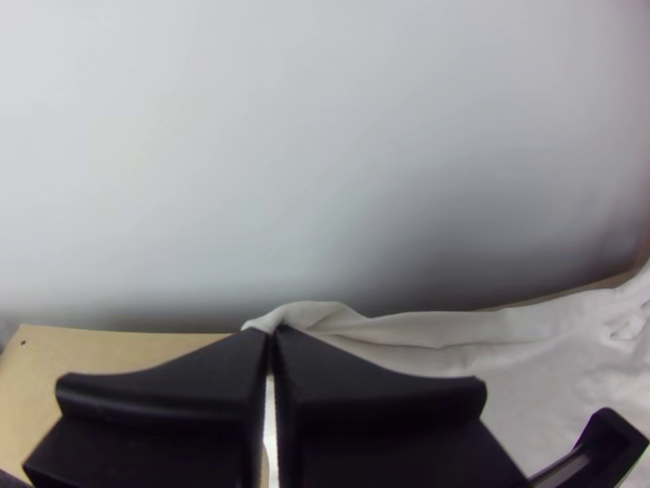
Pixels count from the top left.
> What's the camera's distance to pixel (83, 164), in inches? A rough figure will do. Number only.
10
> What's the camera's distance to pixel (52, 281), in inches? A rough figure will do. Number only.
12
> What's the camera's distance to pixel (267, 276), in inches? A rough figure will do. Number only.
14
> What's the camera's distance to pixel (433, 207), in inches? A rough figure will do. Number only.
14
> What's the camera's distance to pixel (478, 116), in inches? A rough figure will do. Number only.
12
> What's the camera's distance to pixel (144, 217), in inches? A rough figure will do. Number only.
12
